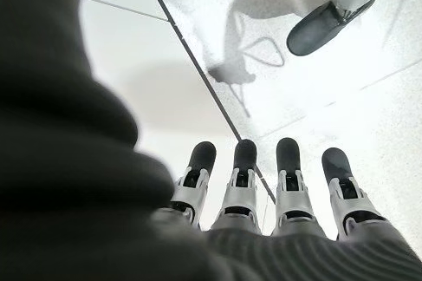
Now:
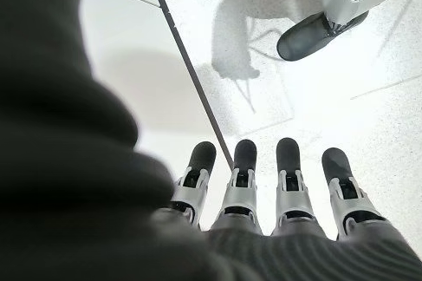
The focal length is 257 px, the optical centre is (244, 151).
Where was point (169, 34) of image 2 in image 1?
[179, 44]
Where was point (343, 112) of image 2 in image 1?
[362, 99]
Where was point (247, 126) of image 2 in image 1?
[266, 126]
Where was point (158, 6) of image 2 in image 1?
[165, 20]
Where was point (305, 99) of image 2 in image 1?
[321, 91]
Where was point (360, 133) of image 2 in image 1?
[382, 118]
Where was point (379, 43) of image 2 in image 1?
[391, 25]
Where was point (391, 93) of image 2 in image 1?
[410, 73]
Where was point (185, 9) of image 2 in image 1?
[190, 19]
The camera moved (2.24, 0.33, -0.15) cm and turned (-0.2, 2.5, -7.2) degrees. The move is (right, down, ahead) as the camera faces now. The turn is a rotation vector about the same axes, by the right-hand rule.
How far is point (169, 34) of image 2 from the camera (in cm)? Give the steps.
In image 1: (179, 44)
Lens distortion: small
Without the rotation = (179, 44) rotated by (0.2, -2.5, 7.2) degrees = (181, 34)
Parallax in x = 181 - 169 = 12 px
Pixels from centre = 181 - 244 = -63 px
Depth = (focal length * move right - pixels from centre * move ahead) / parallax = (257 * 2.24 - (-63) * (-0.15)) / 12 = (575.68 - 9.45) / 12 = 566.23 / 12 = 47.2 cm
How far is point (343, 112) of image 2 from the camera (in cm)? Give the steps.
In image 1: (362, 99)
Lens distortion: small
Without the rotation = (362, 99) rotated by (0.2, -2.5, 7.2) degrees = (354, 113)
Parallax in x = 354 - 343 = 11 px
Pixels from centre = 354 - 244 = 110 px
Depth = (focal length * move right - pixels from centre * move ahead) / parallax = (257 * 2.24 - 110 * (-0.15)) / 11 = (575.68 - (-16.5)) / 11 = 592.18 / 11 = 53.8 cm
